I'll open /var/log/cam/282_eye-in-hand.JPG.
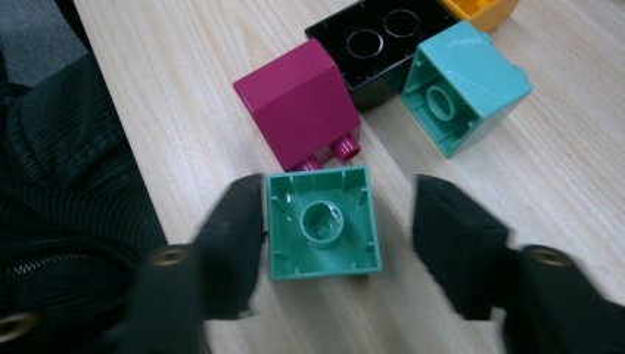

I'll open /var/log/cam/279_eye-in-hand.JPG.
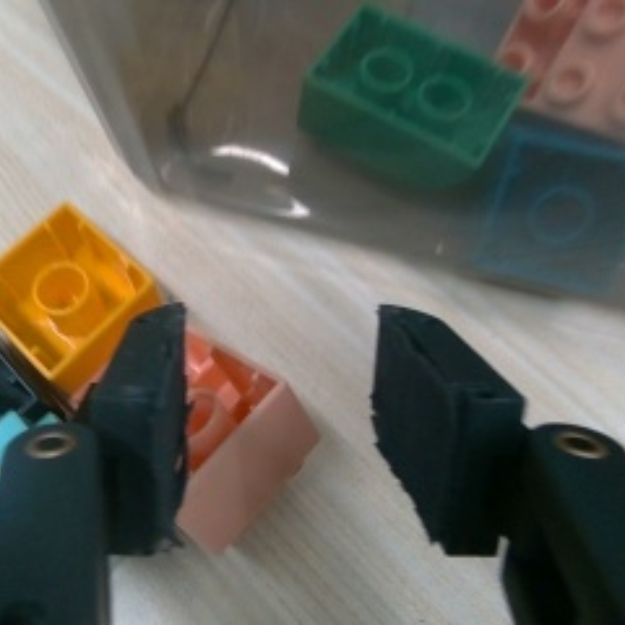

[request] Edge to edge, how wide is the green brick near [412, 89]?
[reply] 4.8 centimetres
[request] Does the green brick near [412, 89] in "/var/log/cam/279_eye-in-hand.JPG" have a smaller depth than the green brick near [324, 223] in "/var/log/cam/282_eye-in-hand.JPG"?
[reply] no
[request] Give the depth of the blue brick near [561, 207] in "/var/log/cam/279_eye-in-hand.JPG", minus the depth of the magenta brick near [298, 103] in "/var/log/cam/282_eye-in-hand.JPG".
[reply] 2.6 centimetres
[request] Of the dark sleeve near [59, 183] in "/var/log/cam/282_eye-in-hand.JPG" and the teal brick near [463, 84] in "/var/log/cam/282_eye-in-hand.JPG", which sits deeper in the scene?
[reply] the dark sleeve
